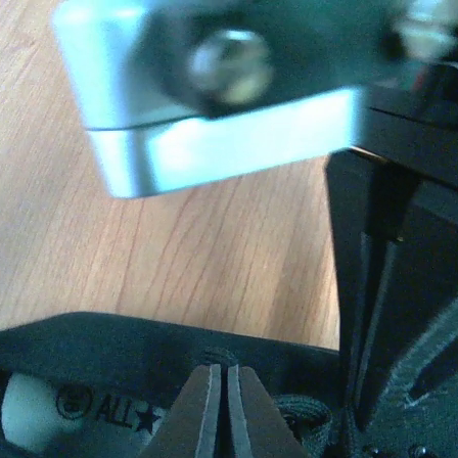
Find the printed insole. Give the pixel, then the depth in mm. -> column 88, row 407, 147 mm
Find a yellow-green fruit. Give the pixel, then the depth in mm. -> can't see any yellow-green fruit
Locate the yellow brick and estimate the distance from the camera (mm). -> yellow brick not found
Describe the move, relative to the hand, that would put the fingertips at the eyelets @ column 422, row 455. Answer in mm. -> 61 mm right; 39 mm down; 13 mm forward
